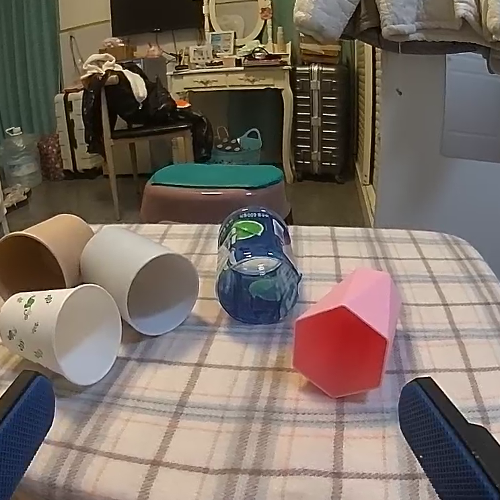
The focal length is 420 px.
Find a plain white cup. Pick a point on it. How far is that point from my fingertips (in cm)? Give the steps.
Where the fingertips would meet: at (232, 370), depth ≈ 12.9 cm
Plain white cup: at (152, 282), depth ≈ 34.2 cm
Ahead = object depth - fingertip depth = 34.2 - 12.9 = 21.3 cm
Right of the fingertips ≈ -6.5 cm
Down from the fingertips ≈ -1.5 cm
Straight-line distance = sqrt(ahead^2 + right^2 + down^2) = sqrt(21.3^2 + (-6.5)^2 + (-1.5)^2) = 22.3 cm
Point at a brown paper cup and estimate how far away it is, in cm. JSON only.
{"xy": [36, 258], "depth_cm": 40.5}
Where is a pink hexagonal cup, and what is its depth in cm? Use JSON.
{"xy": [342, 340], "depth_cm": 24.7}
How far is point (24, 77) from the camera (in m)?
3.112
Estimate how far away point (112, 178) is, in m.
1.974
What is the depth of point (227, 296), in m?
0.333
